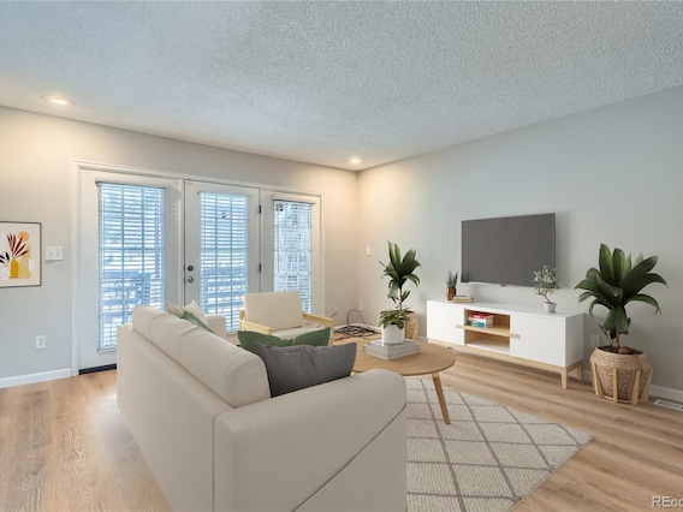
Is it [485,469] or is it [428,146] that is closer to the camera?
[485,469]

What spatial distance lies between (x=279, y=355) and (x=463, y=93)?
2745 mm

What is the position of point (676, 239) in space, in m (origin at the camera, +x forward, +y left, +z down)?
(3.16, -2.72, -0.13)

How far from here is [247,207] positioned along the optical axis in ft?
16.6

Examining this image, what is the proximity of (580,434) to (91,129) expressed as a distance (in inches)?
197

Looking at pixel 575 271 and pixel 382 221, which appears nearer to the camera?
pixel 575 271

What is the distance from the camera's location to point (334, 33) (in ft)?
7.83

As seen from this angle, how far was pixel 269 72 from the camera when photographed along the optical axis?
2903mm

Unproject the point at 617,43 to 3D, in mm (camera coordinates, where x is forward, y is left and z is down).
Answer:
(2490, -1766, -1358)

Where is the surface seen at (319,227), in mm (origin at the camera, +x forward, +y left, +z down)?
(5773, 328, -417)

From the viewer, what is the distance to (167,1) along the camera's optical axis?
208cm

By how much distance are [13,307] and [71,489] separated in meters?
2.40

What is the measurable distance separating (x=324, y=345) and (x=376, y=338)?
3599mm

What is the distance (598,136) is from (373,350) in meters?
2.89

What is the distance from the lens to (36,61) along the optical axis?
2742 millimetres

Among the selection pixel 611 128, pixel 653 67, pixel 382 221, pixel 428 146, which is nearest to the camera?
pixel 653 67

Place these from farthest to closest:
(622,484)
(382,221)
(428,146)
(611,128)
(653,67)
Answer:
(382,221) → (428,146) → (611,128) → (653,67) → (622,484)

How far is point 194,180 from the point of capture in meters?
4.63

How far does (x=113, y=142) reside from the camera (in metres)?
4.12

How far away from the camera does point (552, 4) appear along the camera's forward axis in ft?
6.91

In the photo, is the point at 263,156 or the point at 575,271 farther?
the point at 263,156

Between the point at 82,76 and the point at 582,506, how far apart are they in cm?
414

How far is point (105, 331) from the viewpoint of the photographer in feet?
13.3
